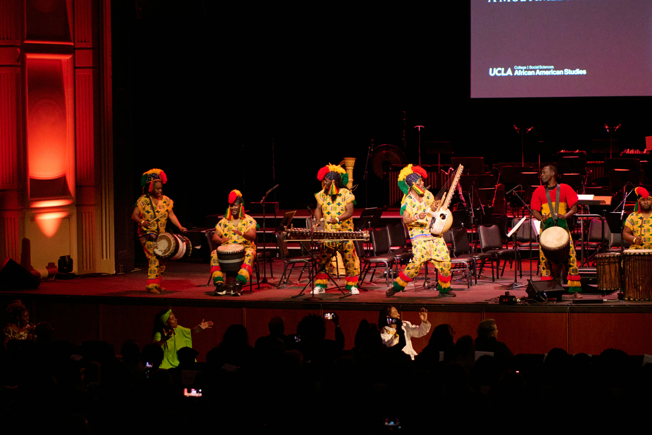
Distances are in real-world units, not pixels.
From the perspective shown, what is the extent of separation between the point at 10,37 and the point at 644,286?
397 inches

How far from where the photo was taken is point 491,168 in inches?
1344

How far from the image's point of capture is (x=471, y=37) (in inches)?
1081

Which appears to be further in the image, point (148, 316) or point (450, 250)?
point (450, 250)

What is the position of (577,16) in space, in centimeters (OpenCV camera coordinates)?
(453, -362, 2634)

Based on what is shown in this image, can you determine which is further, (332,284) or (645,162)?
(645,162)

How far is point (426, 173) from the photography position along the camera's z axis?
1903cm

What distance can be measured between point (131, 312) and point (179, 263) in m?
7.65

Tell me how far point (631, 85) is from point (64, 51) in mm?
10346

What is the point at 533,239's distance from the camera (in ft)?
71.4

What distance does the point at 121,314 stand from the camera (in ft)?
59.2

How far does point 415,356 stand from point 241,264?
3.80 metres

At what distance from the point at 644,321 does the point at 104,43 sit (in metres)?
10.5

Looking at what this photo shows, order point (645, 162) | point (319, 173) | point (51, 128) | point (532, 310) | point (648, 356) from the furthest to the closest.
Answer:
point (645, 162)
point (51, 128)
point (319, 173)
point (532, 310)
point (648, 356)

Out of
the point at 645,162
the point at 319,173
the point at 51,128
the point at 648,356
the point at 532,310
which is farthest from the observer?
the point at 645,162

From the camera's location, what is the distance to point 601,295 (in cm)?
1802

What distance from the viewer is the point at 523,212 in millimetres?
28344

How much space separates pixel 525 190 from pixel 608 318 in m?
12.0

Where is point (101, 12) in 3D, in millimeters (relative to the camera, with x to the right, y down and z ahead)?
(-3479, -3171, 22625)

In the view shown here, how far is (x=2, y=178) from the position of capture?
21297 millimetres

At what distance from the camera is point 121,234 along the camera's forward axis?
23484 mm

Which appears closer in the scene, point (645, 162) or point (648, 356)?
point (648, 356)

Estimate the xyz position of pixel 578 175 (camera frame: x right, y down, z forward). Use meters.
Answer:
(4.53, -0.76, 26.25)
